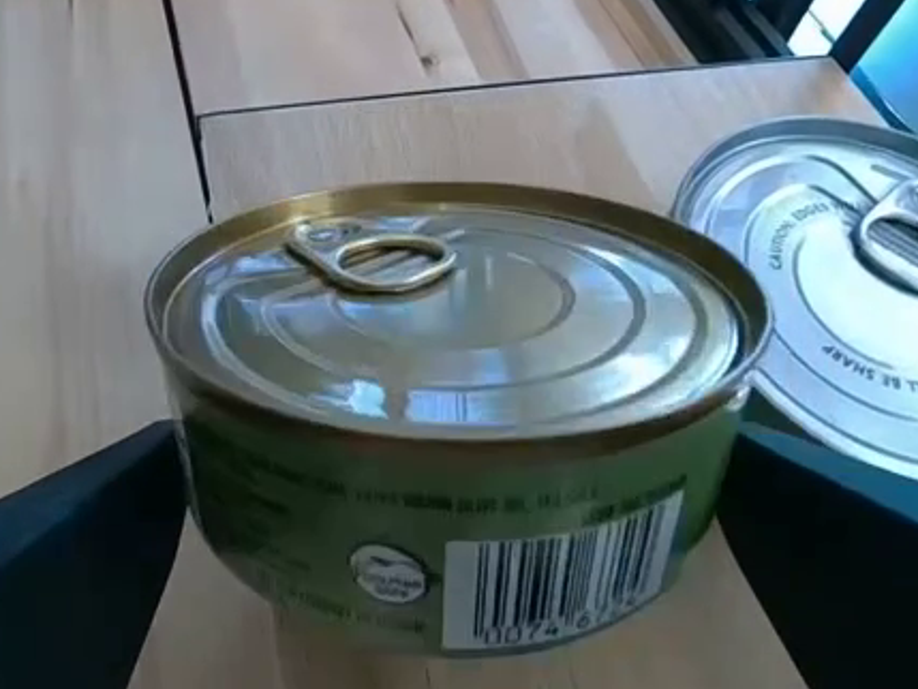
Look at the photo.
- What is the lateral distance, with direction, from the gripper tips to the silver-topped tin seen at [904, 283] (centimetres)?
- right by 8 centimetres
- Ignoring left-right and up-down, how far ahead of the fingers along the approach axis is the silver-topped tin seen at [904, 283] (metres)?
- 0.03 metres
